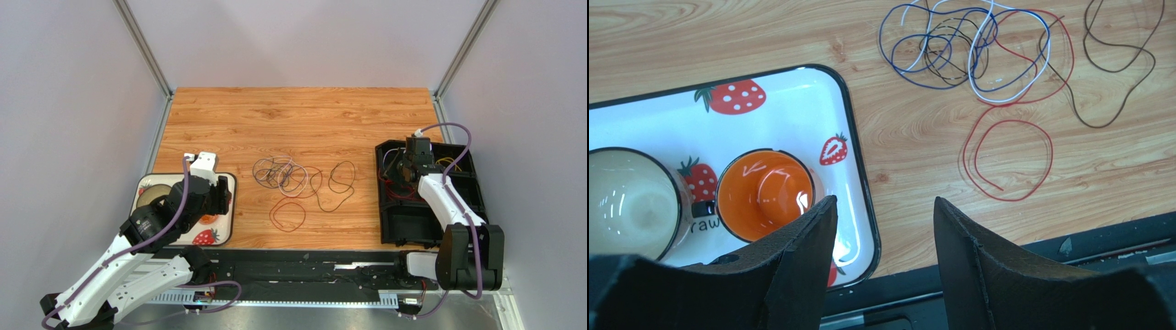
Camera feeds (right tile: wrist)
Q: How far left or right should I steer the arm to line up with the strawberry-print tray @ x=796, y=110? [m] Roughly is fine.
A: From here, 0.11 m left.
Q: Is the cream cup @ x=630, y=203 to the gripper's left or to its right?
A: For the cream cup @ x=630, y=203, it's left.
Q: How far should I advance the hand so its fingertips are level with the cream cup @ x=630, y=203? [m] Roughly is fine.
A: 0.10 m or so.
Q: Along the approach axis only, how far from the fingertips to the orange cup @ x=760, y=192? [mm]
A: Looks like 115 mm.
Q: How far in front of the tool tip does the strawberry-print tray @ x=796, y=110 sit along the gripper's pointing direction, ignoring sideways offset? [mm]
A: 204 mm.
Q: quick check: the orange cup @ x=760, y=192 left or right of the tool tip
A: Left, judging by the image.
